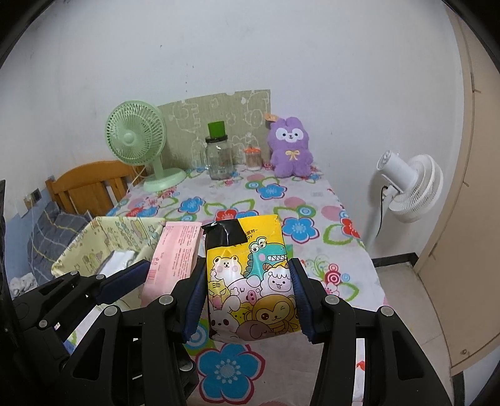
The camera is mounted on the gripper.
How wide does the hand have to open to take the small jar at (219, 160)?
About 8.1 cm.
Given the purple plush and the green fan at (136, 131), return the one farther from the camera.
The purple plush.
Distance of the white fan at (412, 188) relative to the green fan at (136, 131)?
About 93.3 cm.
